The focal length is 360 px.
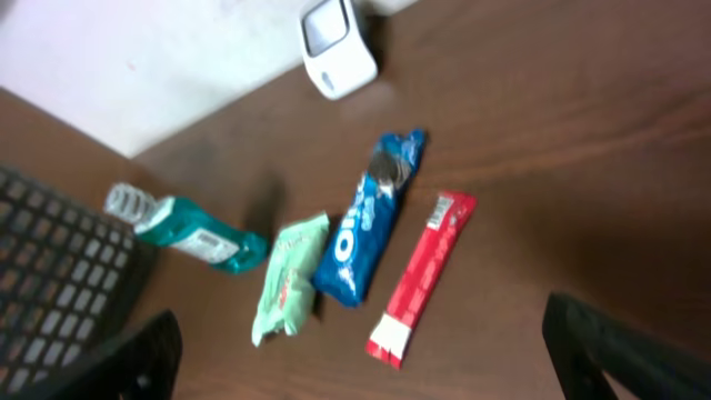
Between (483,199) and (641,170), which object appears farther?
(483,199)

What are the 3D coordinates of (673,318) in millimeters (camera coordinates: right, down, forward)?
(180, 67, 200)

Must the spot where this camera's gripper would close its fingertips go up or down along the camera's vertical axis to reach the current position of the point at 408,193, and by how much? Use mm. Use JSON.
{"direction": "up", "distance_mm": 39}

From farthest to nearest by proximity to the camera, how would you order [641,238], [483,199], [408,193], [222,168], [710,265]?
1. [222,168]
2. [408,193]
3. [483,199]
4. [641,238]
5. [710,265]

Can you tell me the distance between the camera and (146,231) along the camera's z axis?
0.357m

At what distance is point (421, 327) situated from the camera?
28.3 centimetres

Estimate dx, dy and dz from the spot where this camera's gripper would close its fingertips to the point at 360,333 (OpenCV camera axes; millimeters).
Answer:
(7, 82, 216)

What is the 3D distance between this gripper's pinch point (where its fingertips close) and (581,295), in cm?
20.3

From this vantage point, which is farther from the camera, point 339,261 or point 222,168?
point 222,168

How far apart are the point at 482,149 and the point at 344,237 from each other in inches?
5.92

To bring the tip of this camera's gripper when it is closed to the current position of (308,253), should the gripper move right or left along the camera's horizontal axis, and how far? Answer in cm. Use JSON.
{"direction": "left", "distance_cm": 4.3}

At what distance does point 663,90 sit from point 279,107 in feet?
1.662

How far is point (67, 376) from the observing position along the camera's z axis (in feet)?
0.197

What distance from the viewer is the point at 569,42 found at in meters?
0.333

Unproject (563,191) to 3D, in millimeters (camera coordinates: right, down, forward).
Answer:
(159, -5, 269)

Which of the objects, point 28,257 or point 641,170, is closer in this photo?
point 641,170

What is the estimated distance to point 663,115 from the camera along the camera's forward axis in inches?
10.02

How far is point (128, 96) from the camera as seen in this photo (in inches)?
30.97

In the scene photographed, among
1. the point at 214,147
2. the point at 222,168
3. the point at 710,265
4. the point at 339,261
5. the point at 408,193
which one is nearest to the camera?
the point at 710,265

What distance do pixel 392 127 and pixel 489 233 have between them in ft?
0.606

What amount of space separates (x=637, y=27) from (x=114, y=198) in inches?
19.17

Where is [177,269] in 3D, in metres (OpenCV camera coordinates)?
(-0.268, 0.109, 0.550)

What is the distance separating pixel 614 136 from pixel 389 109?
0.782 feet

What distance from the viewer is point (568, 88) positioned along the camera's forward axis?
0.311 meters

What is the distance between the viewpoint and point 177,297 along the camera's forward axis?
0.510 metres

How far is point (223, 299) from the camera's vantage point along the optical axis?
0.446 m
